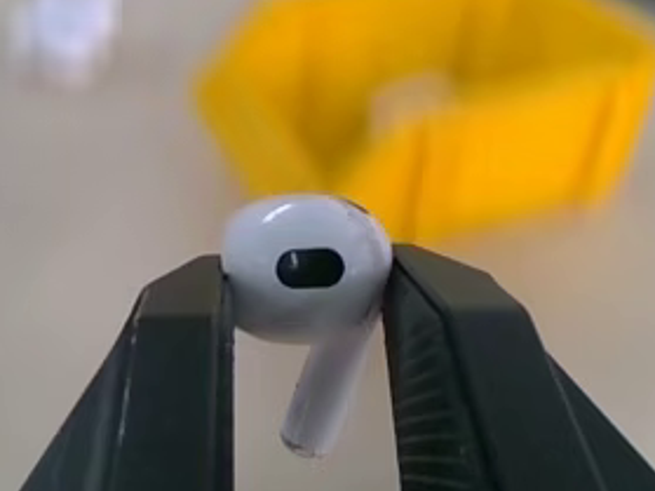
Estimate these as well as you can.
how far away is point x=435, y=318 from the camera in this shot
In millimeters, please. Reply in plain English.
It's 80 millimeters away.
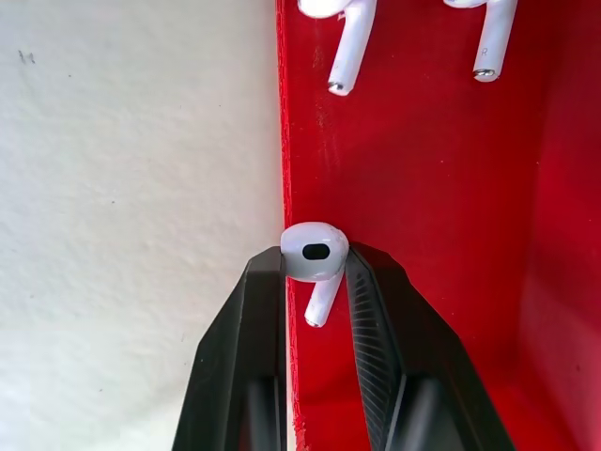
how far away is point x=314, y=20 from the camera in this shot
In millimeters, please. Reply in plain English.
It's 90 millimeters away.
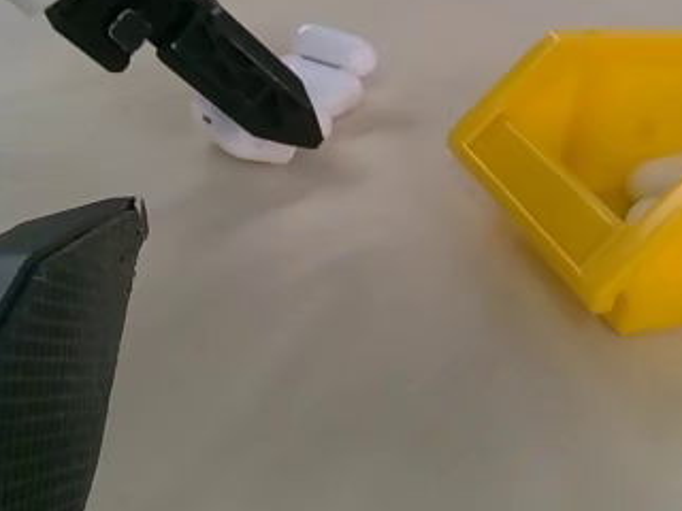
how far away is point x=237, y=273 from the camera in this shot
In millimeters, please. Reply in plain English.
It's 317 millimeters away.
